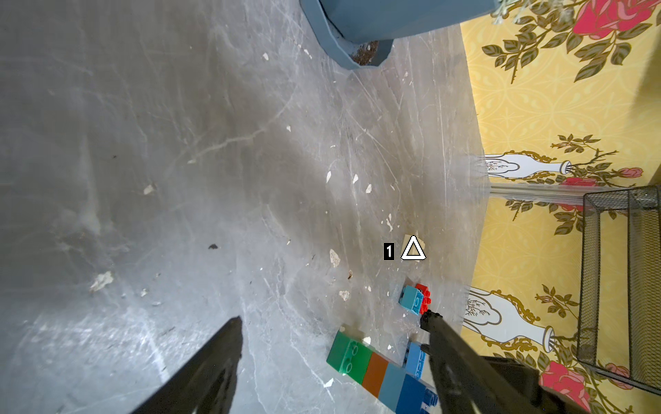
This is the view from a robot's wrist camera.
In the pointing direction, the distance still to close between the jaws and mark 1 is 0.219 m.
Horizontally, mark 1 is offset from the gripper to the right.
